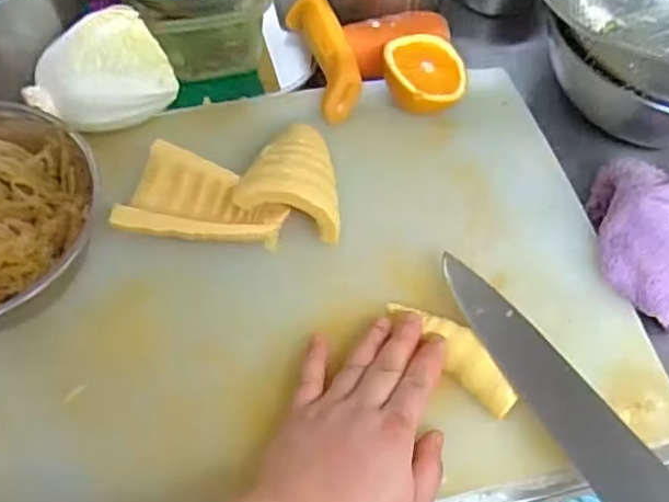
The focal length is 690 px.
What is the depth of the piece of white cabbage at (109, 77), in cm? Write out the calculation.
Edge pixels: (28, 104), (144, 21)
True span ≈ 10.5 cm
Span in the image = √((144 - 28)² + (104 - 21)²) = 143 px
Depth = focal length × true span / span in the image = 690 × 10.5 / 143 = 50.7 cm
